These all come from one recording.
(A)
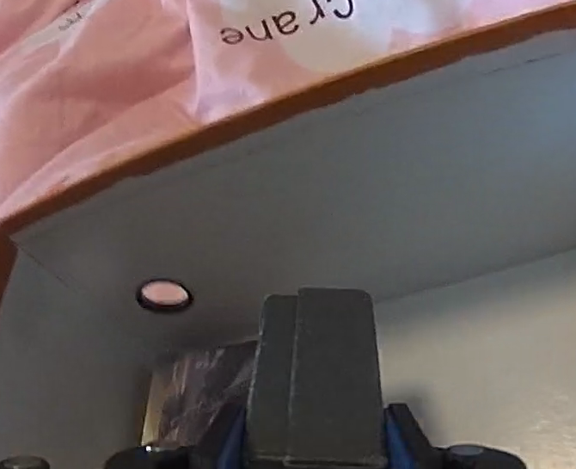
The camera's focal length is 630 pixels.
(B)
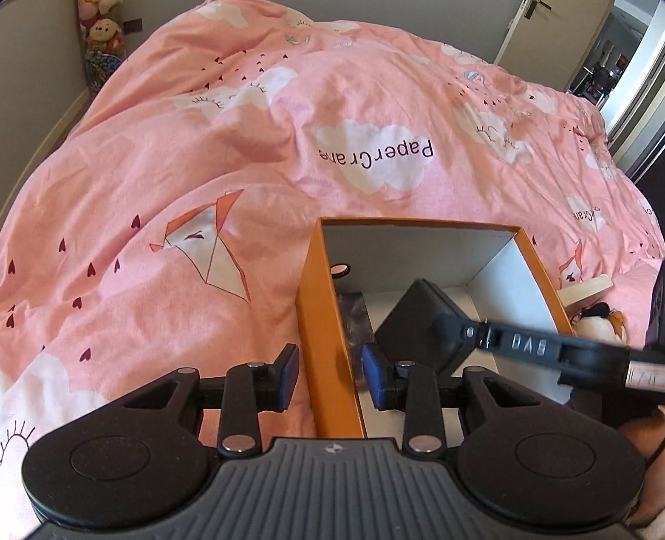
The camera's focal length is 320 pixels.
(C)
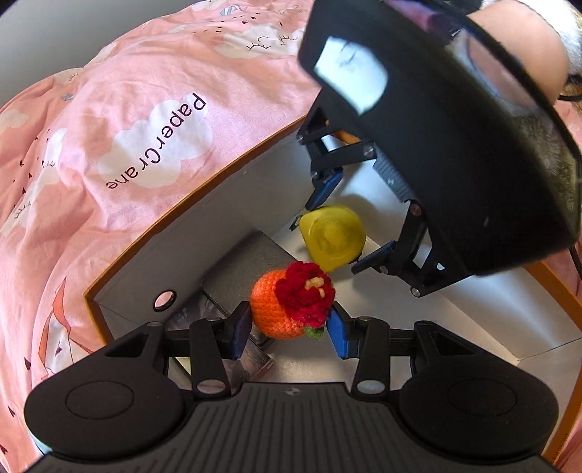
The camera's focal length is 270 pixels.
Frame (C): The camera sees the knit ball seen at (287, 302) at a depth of 0.13 m.
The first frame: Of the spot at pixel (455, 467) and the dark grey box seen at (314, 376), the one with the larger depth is the dark grey box seen at (314, 376).
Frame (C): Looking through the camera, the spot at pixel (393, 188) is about 0.13 m away.
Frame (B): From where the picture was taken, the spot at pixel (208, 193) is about 0.29 m away.
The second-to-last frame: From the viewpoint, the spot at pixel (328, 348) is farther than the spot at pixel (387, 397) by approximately 0.10 m.
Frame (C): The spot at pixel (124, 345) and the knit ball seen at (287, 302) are 0.08 m apart.
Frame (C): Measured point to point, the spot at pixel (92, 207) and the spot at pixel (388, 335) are 0.34 m apart.
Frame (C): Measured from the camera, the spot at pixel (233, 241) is 0.22 m away.
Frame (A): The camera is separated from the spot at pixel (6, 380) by 0.20 m.
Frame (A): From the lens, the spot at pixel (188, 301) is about 0.26 m away.
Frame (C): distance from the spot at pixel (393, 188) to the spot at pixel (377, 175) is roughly 0.07 m
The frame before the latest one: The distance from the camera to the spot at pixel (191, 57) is 0.46 m.
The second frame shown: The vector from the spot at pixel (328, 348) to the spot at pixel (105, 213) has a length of 0.27 m.
